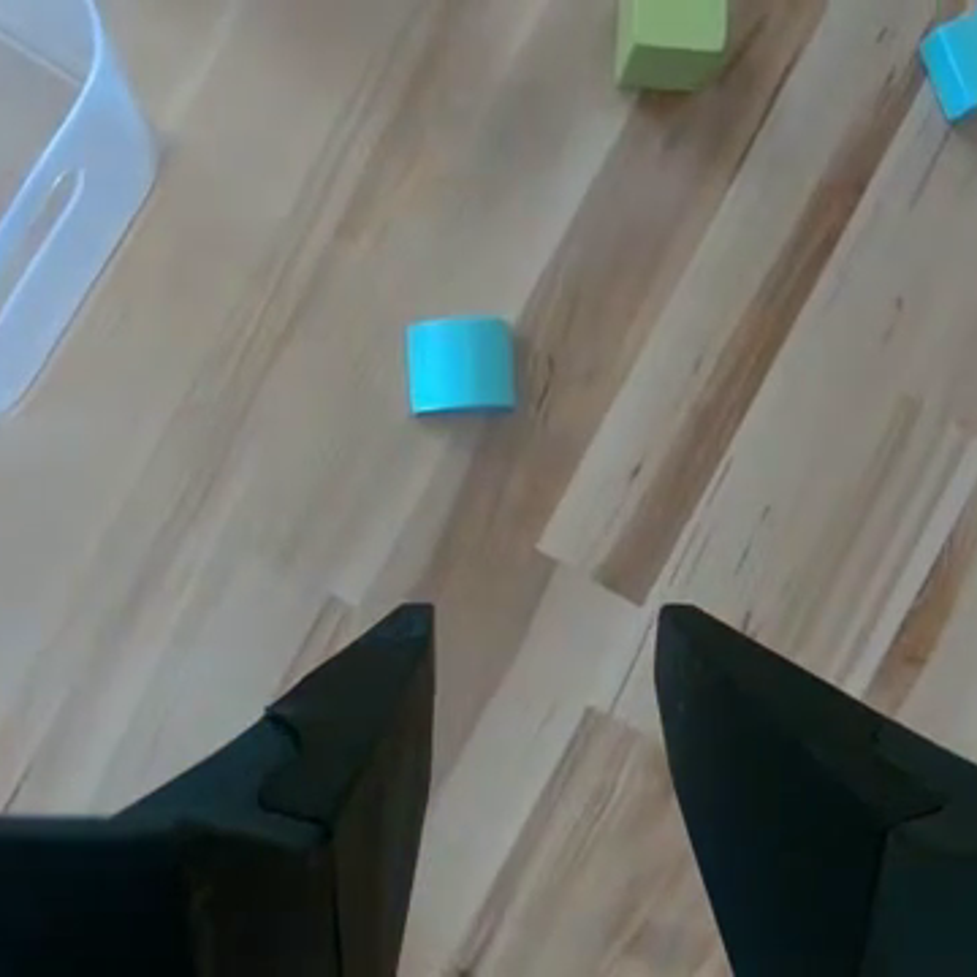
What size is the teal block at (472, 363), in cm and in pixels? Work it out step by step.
True size: about 3.6 cm
Endpoints: (408, 368), (514, 361)
Size in the image = sqrt((514 - 408)^2 + (368 - 361)^2) = 106 px
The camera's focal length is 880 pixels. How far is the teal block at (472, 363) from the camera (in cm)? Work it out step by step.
Distance = focal length * true size / size in the image = 880 * 3.6 / 106 = 29.9 cm
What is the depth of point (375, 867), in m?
0.067
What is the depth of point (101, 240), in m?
0.288
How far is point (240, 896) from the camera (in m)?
0.037
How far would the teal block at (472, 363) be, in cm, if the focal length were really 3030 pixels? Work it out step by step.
Distance = focal length * true size / size in the image = 3030 * 3.6 / 106 = 102.9 cm
